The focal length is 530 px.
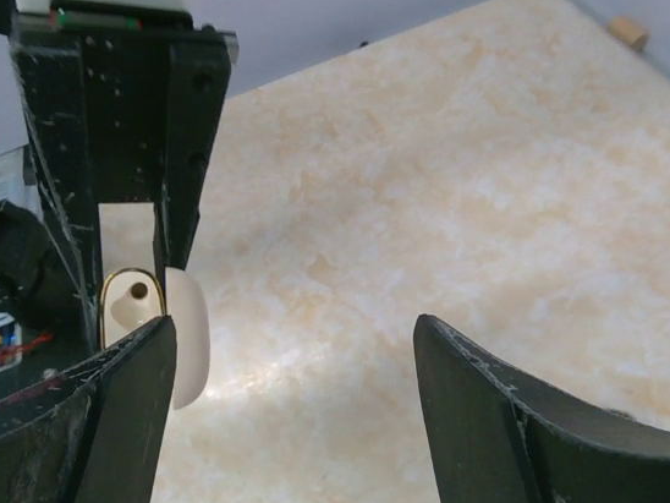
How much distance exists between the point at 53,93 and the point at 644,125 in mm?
615

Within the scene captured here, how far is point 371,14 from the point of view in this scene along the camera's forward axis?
79.6 centimetres

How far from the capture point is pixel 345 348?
1.653 feet

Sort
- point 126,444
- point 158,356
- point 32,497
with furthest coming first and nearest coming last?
point 158,356 → point 126,444 → point 32,497

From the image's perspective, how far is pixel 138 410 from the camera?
0.366 ft

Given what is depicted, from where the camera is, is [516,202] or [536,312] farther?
[516,202]

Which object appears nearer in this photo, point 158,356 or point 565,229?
point 158,356

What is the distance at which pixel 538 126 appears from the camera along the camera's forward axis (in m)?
0.621

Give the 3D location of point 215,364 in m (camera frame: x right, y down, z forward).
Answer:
(-0.117, 0.110, 0.513)

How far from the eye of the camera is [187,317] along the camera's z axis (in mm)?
193

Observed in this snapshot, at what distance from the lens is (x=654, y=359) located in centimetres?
45.6

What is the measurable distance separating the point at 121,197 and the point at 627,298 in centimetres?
44.9

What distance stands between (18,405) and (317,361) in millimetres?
427

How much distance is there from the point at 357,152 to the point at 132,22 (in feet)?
1.551

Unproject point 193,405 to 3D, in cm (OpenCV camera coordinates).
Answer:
(-13.4, 14.6, 49.2)

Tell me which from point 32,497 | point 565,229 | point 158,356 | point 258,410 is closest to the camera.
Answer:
point 32,497

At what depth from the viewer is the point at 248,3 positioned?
0.716 meters

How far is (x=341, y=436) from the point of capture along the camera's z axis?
45.7 cm

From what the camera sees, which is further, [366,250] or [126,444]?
[366,250]

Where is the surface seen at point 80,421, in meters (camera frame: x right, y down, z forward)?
(-0.041, 0.027, 0.082)

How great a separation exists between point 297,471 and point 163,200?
12.43 inches

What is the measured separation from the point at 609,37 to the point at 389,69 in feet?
0.917

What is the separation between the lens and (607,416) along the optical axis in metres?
0.084
